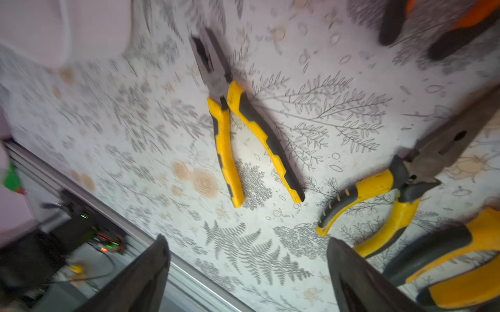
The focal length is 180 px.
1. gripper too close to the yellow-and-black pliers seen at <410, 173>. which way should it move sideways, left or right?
left
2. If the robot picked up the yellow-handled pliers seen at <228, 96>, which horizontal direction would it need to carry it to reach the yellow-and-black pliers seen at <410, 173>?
right
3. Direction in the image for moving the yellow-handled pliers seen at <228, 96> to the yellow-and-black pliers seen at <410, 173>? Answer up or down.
down
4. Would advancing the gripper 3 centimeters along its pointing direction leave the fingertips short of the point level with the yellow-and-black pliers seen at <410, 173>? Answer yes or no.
yes
